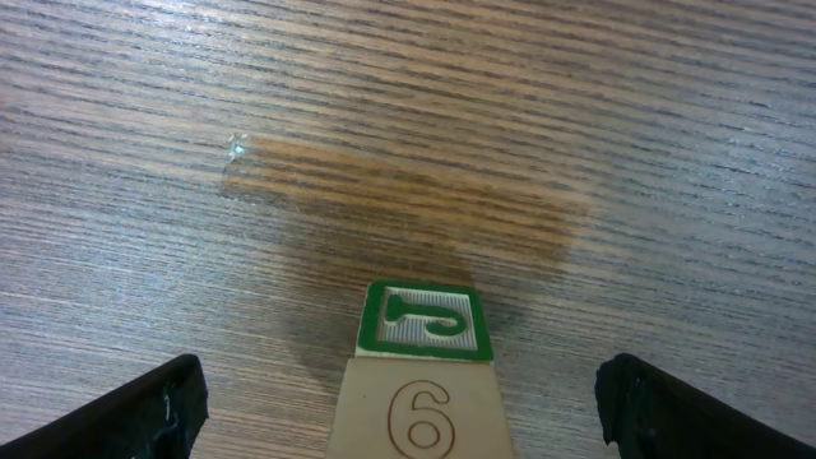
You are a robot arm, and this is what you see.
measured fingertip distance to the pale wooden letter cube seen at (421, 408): 23 millimeters
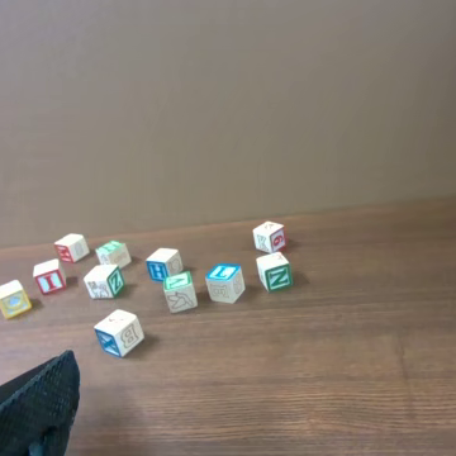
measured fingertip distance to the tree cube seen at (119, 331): 330 millimeters
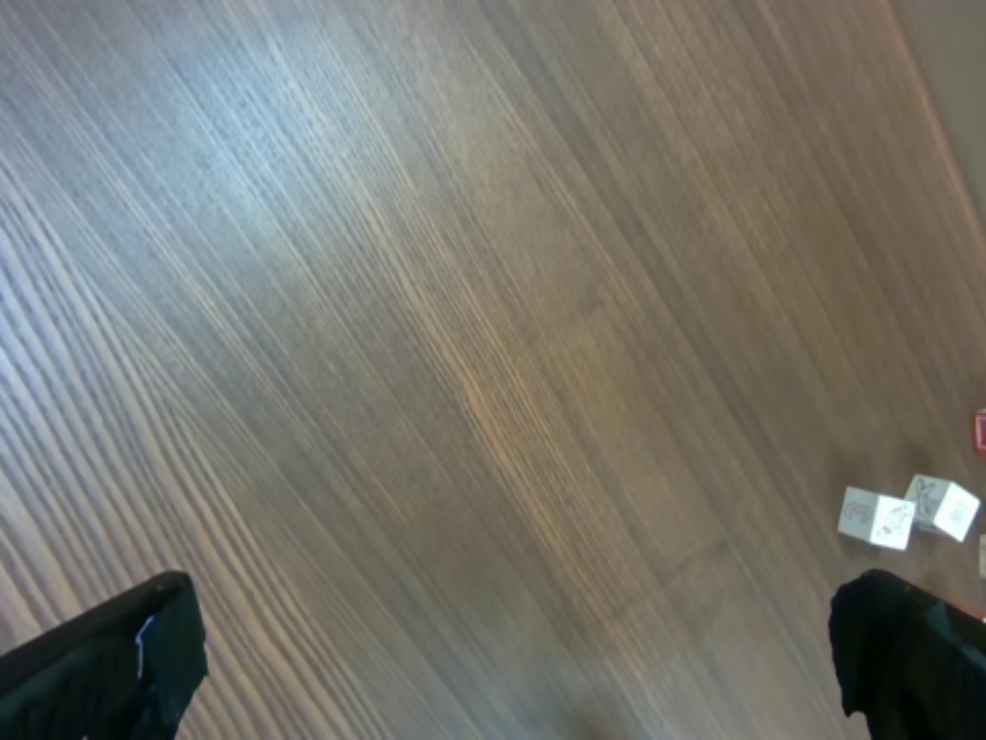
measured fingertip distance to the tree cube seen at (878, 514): 384 millimeters
